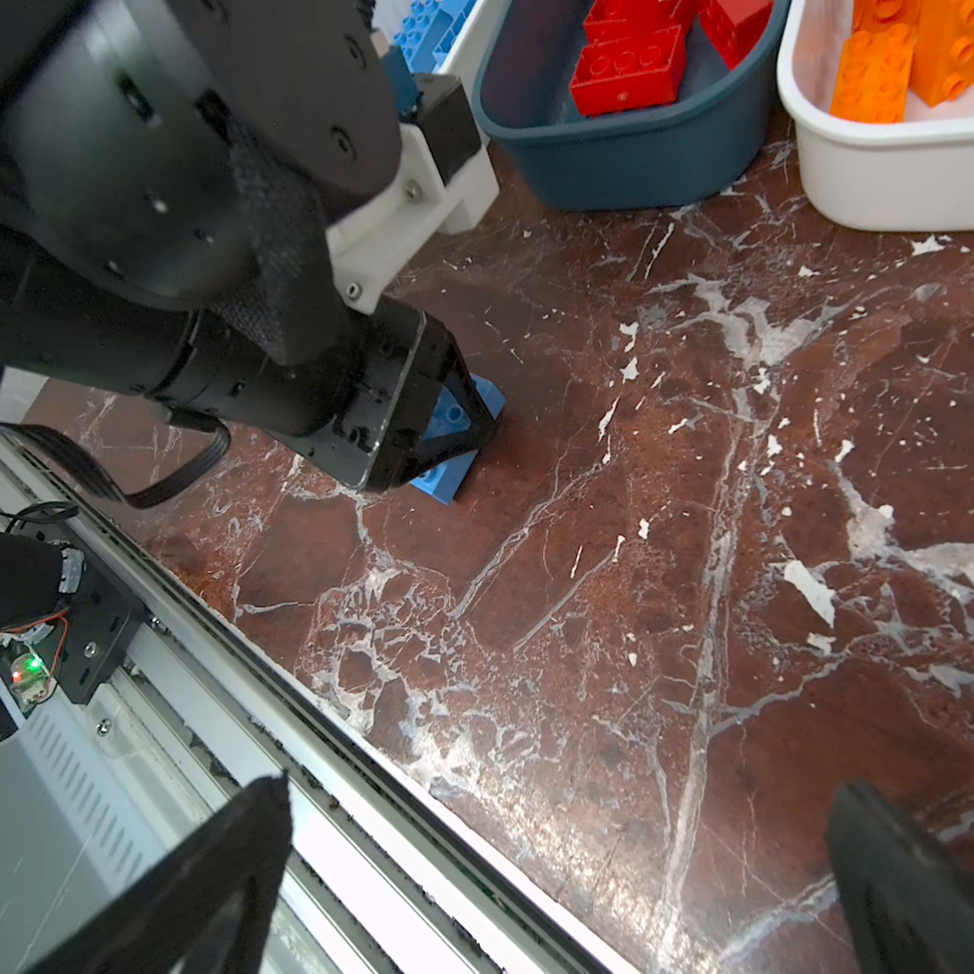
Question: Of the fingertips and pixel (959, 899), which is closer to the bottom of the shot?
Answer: pixel (959, 899)

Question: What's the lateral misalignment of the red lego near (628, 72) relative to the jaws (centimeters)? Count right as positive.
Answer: 5.2

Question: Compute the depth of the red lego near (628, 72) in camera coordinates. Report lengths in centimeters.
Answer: 33.1

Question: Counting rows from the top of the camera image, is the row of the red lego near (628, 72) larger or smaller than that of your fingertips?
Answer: smaller

